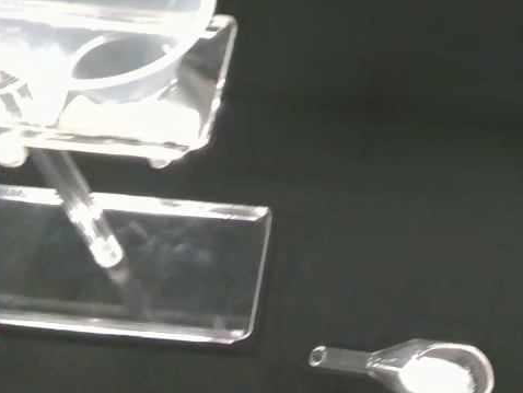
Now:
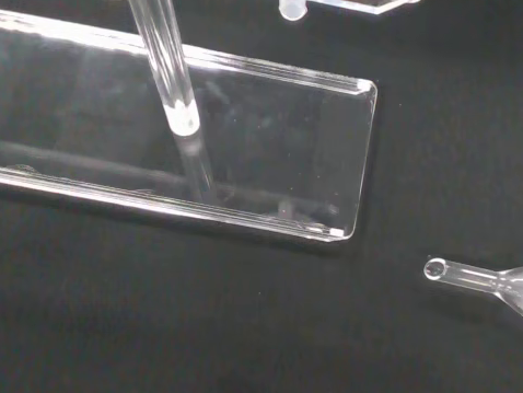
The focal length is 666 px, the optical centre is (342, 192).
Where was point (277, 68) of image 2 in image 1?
[187, 205]
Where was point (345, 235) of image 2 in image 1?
[242, 336]
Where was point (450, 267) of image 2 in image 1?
[329, 353]
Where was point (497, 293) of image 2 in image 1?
[370, 373]
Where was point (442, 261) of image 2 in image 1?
[322, 348]
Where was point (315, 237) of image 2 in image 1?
[218, 340]
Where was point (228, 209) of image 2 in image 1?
[146, 324]
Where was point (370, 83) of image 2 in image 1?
[266, 209]
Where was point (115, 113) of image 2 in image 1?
[54, 254]
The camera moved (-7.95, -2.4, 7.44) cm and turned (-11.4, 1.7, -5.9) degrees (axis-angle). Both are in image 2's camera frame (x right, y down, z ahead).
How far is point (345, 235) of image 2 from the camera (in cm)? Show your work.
Match in image 1: (242, 336)
Lens distortion: small
Corrected for the turn = (242, 336) rotated by (11.4, -1.7, 5.9) degrees = (217, 190)
Shift in x = 217 - 345 = -128 px
Pixels from centre = 217 - 342 = -125 px
Depth = (focal length · move right - pixels from centre · move ahead) / shift = (666 · (-7.95) - (-125) · 7.44) / (-128) = (-5294.7 - (-930)) / (-128) = -4364.7 / (-128) = 34.1 cm
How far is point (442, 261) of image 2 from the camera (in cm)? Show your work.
Match in image 1: (322, 348)
Lens distortion: small
Corrected for the turn = (322, 348) rotated by (11.4, -1.7, 5.9) degrees = (294, 209)
Shift in x = 294 - 442 = -148 px
Pixels from centre = 294 - 342 = -48 px
Depth = (focal length · move right - pixels from centre · move ahead) / shift = (666 · (-7.95) - (-48) · 7.44) / (-148) = (-5294.7 - (-357.12)) / (-148) = -4937.58 / (-148) = 33.4 cm
